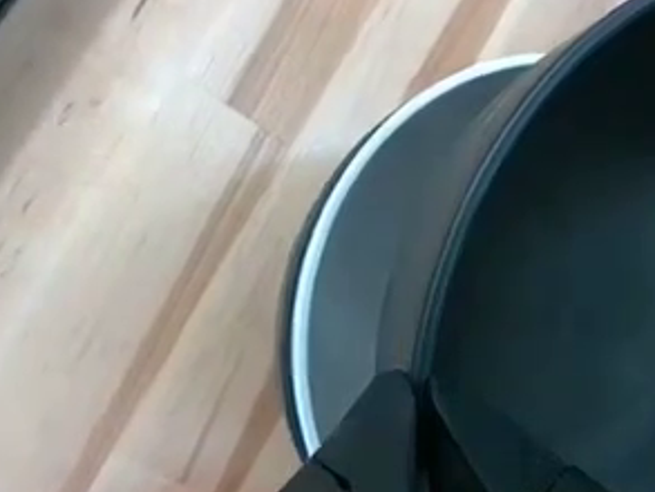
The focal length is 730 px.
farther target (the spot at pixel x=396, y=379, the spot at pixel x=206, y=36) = spot at pixel x=206, y=36
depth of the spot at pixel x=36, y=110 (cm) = 23.7
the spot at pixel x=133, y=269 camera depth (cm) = 24.1
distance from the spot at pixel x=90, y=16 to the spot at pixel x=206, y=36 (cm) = 3.8
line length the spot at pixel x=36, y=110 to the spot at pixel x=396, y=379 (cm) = 18.0
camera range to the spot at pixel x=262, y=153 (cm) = 25.7
